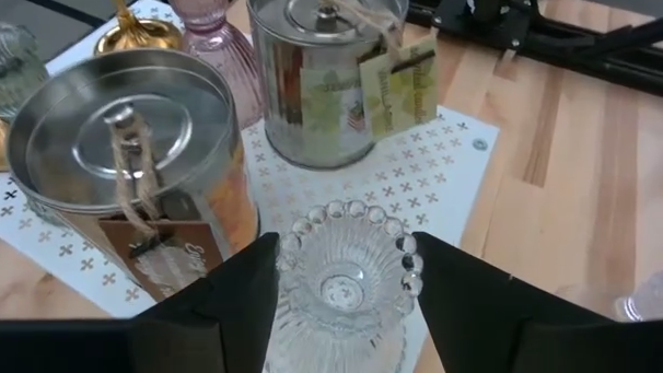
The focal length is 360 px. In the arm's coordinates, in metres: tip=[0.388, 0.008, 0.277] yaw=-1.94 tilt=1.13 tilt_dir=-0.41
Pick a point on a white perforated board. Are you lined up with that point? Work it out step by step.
White perforated board: pixel (444, 169)
Going straight down, the gripper lands at: (348, 251)
Error right in the image ~ 0.084 m
Error up in the image ~ 0.117 m
Image right, in the arm's axes = (cos(yaw), sin(yaw)) = (cos(-1.94), sin(-1.94)) = (-0.361, -0.933)
Image up, in the arm's axes = (-sin(yaw), cos(yaw)) = (0.933, -0.361)
Move = error right * image right + error up * image up = 0.084 * (-0.361, -0.933) + 0.117 * (0.933, -0.361) = (0.079, -0.121) m
Target = tip + move = (0.388, 0.008) + (0.079, -0.121) = (0.467, -0.113) m
Length of the move = sqrt(0.079**2 + (-0.121)**2) = 0.145 m
Lined up (within 0.02 m)? 0.145 >= 0.02, so no
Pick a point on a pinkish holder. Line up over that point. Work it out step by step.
Pinkish holder: pixel (209, 34)
Going straight down, the gripper lands at: (348, 251)
Error right in the image ~ -0.073 m
Error up in the image ~ 0.148 m
Image right, in the arm's axes = (cos(yaw), sin(yaw)) = (cos(-1.94), sin(-1.94)) = (-0.361, -0.933)
Image up, in the arm's axes = (-sin(yaw), cos(yaw)) = (0.933, -0.361)
Move = error right * image right + error up * image up = -0.073 * (-0.361, -0.933) + 0.148 * (0.933, -0.361) = (0.164, 0.015) m
Target = tip + move = (0.388, 0.008) + (0.164, 0.015) = (0.552, 0.023) m
Length of the move = sqrt(0.164**2 + 0.015**2) = 0.165 m
Lined up before the move (within 0.02 m)? 0.165 >= 0.02, so no
